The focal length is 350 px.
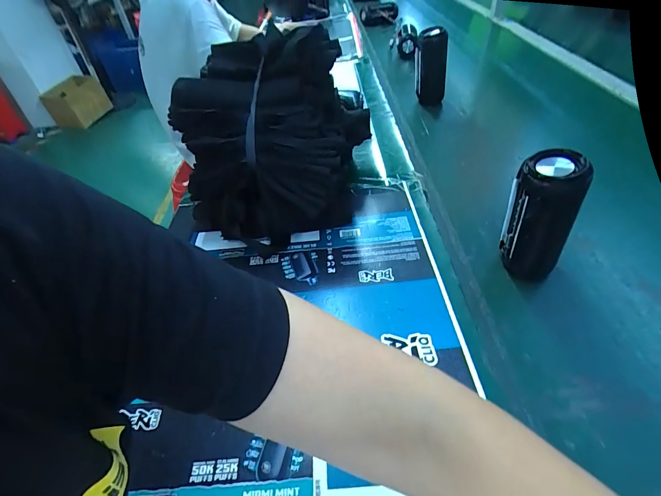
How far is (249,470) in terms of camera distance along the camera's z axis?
292 millimetres

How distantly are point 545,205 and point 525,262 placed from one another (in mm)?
84

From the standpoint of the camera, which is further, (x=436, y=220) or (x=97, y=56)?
(x=97, y=56)

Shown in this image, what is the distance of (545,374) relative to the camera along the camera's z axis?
339mm

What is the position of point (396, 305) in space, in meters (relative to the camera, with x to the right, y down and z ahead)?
(0.075, 0.065, 0.397)

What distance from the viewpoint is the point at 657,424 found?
30.1cm

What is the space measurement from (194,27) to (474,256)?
632mm

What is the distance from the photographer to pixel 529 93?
102.5 cm

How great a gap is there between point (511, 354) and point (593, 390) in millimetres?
71

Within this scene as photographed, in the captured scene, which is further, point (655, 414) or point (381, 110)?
point (381, 110)

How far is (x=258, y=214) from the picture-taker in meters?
0.468

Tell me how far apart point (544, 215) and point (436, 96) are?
50.3cm

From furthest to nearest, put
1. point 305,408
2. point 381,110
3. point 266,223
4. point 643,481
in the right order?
point 381,110 > point 266,223 > point 643,481 > point 305,408

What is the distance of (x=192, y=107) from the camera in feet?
1.334

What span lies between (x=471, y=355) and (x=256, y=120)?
350 mm

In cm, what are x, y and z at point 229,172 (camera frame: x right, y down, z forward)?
(-12.0, -8.9, 41.8)

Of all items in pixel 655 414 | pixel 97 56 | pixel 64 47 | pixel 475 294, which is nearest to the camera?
pixel 655 414

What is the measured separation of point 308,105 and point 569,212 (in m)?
0.295

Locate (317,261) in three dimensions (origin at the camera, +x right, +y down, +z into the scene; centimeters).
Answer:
(-1.7, 1.7, 46.3)

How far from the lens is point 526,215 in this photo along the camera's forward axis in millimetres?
363

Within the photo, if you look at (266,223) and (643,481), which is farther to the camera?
(266,223)

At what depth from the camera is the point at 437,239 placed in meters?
0.468

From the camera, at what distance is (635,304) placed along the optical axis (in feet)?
1.255
